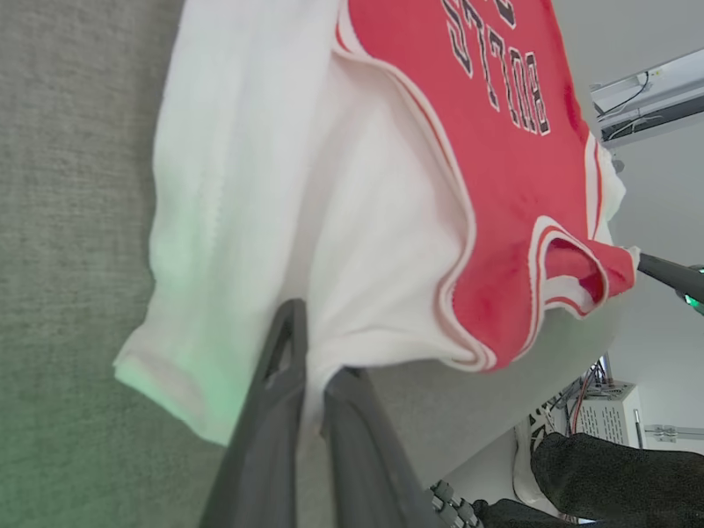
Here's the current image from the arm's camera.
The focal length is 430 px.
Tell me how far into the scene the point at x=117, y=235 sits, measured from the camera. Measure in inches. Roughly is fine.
Approximately 4 in.

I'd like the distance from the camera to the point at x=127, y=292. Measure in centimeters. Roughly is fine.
Approximately 11 cm.

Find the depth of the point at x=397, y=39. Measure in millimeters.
Approximately 182 mm.

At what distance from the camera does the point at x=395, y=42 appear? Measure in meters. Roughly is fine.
Approximately 0.18 m.

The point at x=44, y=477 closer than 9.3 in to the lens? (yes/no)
Yes.

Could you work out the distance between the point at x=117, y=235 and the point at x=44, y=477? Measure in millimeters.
Approximately 62 mm.

